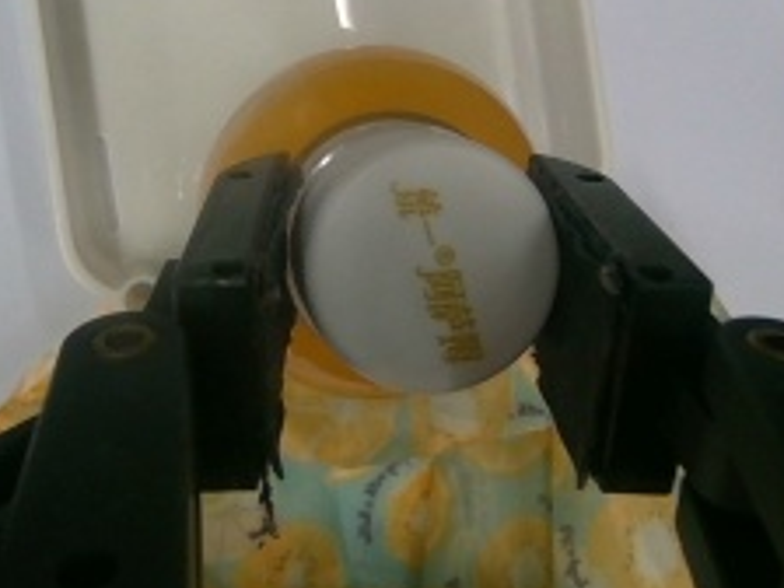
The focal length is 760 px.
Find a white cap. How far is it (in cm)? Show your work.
Position in the image: (421, 232)
Edges: (295, 257), (554, 257)
Size in pixels = 554 - 295 = 259 px
Real size ≈ 3.1 cm
Depth = focal length * real size / size in pixels = 760 * 3.1 / 259 = 9.1 cm
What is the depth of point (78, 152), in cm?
28.3
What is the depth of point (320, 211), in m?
0.091
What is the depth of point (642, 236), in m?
0.085
